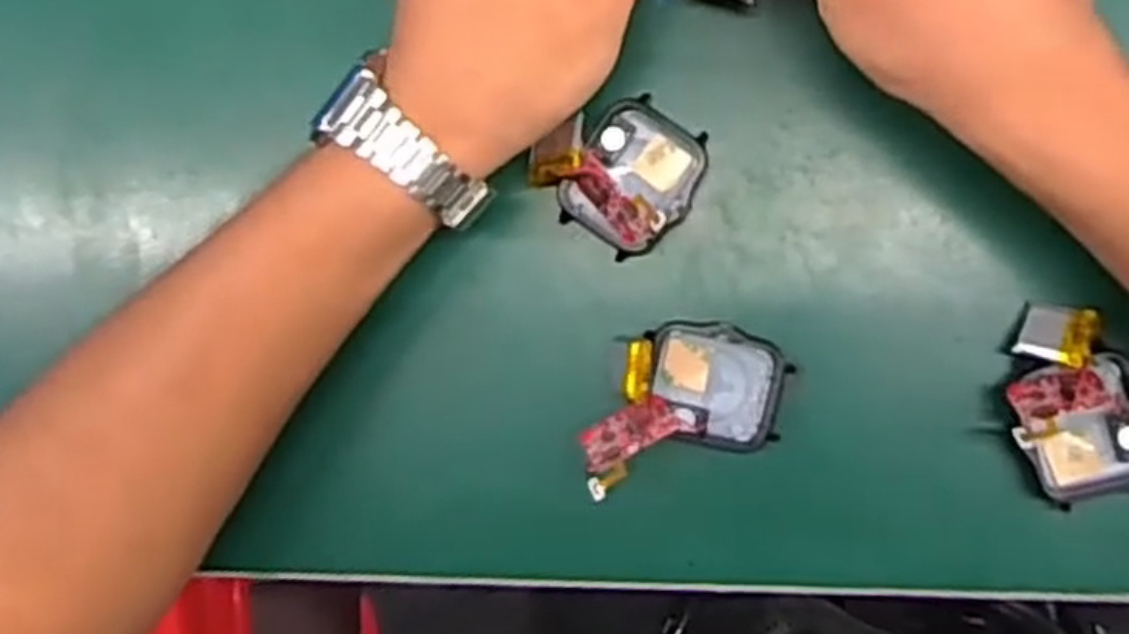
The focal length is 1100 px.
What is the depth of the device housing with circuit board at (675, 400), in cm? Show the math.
Edges: (579, 440), (797, 367)
Actual size ≈ 7.4 cm
Apparent size = √((797 - 579)² + (440 - 367)²) = 230 px
Distance from the camera = focal length × actual size / apparent size = 1100 × 7.4 / 230 = 35.4 cm
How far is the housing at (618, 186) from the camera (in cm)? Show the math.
Edges: (554, 129), (685, 217)
Actual size ≈ 5.1 cm
Apparent size = √((685 - 554)² + (217 - 129)²) = 158 px
Distance from the camera = focal length × actual size / apparent size = 1100 × 5.1 / 158 = 35.5 cm
